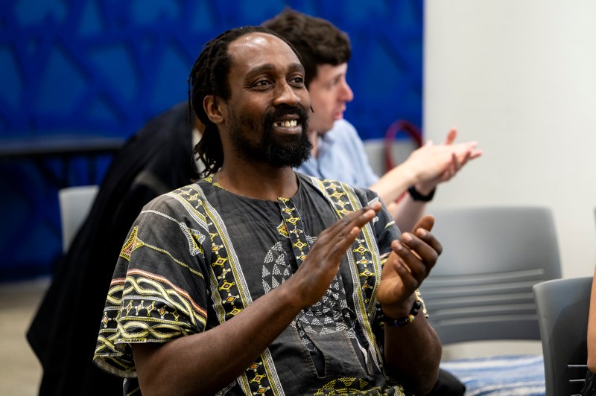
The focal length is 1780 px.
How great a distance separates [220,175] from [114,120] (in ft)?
28.2

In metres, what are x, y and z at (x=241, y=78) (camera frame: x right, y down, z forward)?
(-0.12, -0.26, 3.84)

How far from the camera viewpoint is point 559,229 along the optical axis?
21.5ft

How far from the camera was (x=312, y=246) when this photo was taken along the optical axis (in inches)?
139

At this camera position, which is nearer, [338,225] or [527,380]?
[338,225]

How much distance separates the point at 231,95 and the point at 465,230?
6.67ft

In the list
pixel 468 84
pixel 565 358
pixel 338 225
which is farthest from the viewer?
pixel 468 84

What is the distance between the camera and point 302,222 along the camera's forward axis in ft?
12.6

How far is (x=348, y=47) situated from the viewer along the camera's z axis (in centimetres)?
573

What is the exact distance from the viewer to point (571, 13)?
6.27m

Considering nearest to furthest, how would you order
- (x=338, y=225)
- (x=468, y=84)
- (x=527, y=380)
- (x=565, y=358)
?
(x=338, y=225), (x=565, y=358), (x=527, y=380), (x=468, y=84)

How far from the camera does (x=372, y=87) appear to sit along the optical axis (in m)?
13.7

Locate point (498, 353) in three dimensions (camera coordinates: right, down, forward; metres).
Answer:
(0.78, 0.61, 6.91)

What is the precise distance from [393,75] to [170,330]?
10.5m

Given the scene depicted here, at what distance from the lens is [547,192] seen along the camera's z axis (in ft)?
21.6

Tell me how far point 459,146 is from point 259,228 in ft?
6.47

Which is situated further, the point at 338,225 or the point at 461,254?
the point at 461,254

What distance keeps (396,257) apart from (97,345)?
2.05 ft

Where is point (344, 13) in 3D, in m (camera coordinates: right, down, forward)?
(0.35, -1.38, 13.26)

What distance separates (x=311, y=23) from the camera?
5.61 meters

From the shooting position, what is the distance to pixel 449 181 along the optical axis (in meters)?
7.25

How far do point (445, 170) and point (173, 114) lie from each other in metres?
1.01

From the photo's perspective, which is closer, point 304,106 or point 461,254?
point 304,106
